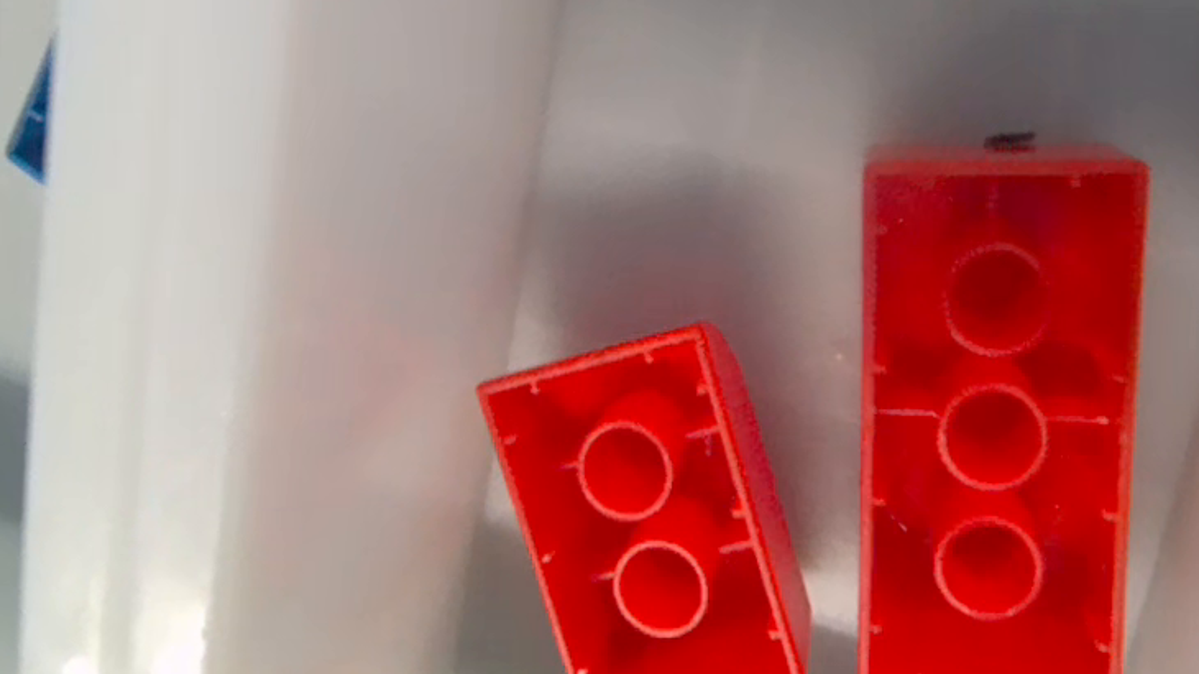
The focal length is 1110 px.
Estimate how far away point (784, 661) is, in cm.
14.7
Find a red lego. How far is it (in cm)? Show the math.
Position in the image: (623, 429)
Edges: (539, 569), (775, 494)
Apparent size = √((775 − 539)² + (569 − 494)²) = 248 px
Actual size ≈ 3.3 cm
Depth = focal length × actual size / apparent size = 1110 × 3.3 / 248 = 14.8 cm
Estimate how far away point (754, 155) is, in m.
0.16
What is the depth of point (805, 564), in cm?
16.8
